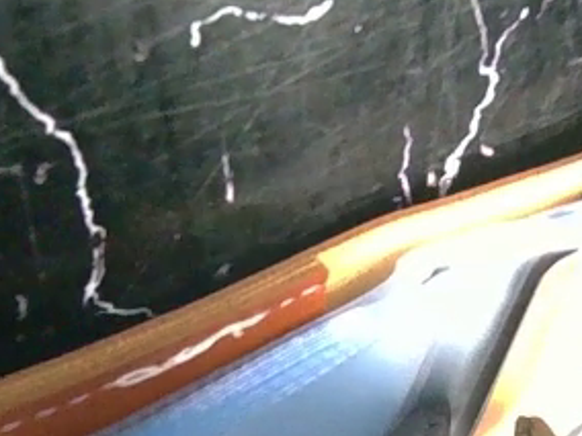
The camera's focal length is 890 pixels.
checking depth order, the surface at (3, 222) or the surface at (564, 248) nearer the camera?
The surface at (3, 222).

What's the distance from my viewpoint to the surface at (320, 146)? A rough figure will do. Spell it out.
Four inches.

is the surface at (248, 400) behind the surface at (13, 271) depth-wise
Yes.

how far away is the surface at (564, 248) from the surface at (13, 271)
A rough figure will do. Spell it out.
Three inches.

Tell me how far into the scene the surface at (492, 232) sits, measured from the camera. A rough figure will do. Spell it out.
Four inches.

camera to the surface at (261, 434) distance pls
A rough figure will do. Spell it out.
Four inches.

